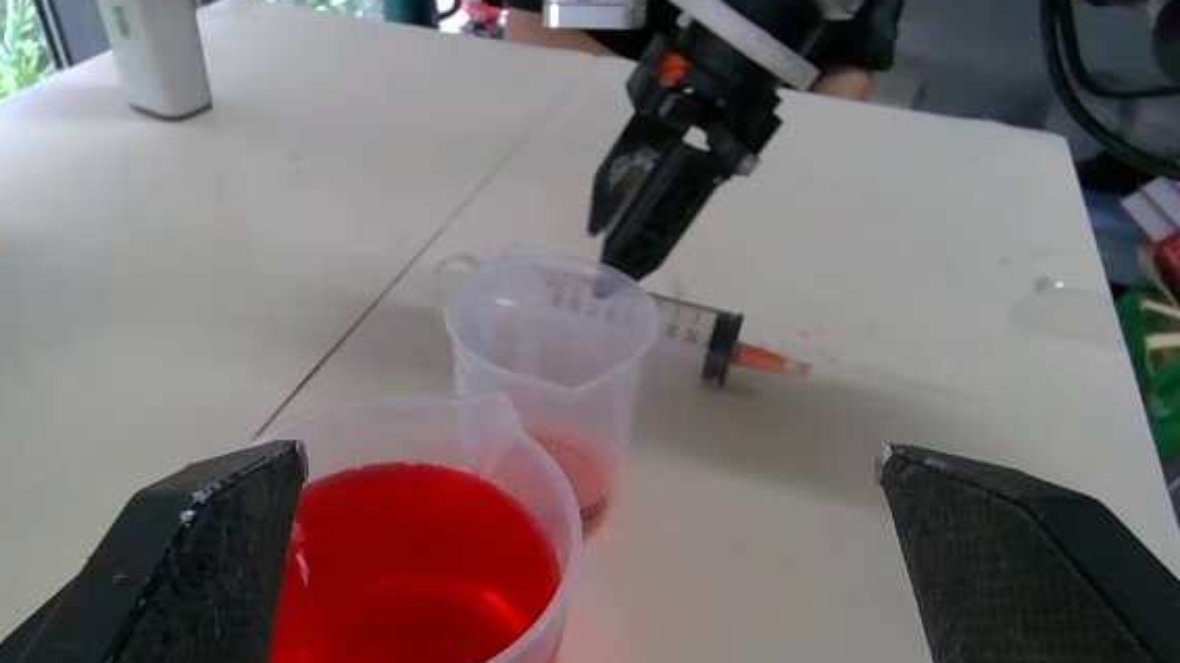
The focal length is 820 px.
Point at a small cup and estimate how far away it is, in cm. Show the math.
Location: (551, 332)
Endpoints: (454, 363), (634, 409)
Size in pixels = √((634 − 454)² + (409 − 363)²) = 186 px
Physical size ≈ 6.6 cm
Distance = focal length × physical size ÷ size in pixels = 820 × 6.6 ÷ 186 = 29.1 cm
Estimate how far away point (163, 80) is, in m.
0.542
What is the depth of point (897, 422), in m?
0.378
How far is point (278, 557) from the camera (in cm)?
8.9
